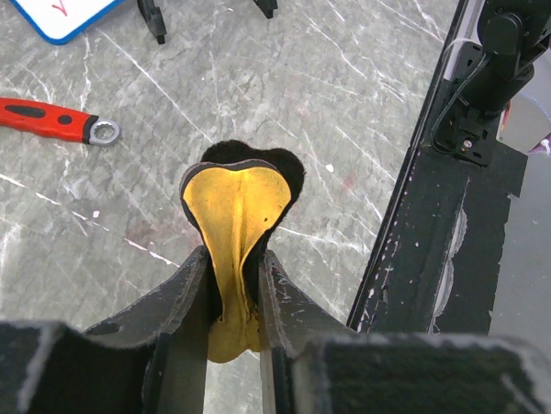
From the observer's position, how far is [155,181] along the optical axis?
394 mm

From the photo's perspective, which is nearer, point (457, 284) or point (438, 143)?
point (457, 284)

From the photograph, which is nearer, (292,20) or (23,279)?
(23,279)

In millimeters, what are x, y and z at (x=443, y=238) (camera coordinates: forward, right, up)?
(418, 173, -33)

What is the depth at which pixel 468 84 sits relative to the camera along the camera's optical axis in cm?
47.8

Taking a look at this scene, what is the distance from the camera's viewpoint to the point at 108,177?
387 mm

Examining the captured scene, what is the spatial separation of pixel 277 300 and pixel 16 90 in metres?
0.45

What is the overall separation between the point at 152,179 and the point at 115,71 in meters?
0.15

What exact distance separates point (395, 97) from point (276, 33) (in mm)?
173

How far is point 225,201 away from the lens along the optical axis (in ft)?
0.40

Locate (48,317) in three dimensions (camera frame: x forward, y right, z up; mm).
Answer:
(321, -191, -93)

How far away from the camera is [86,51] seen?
45.3 cm

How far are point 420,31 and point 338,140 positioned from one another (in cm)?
24.3

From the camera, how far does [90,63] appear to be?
1.461ft

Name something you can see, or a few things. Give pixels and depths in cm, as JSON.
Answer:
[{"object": "folded yellow cloth", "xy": [241, 194], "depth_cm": 12.4}]

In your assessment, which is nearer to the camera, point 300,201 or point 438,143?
point 300,201

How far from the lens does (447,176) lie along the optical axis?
0.46m

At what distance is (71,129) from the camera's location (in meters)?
0.39
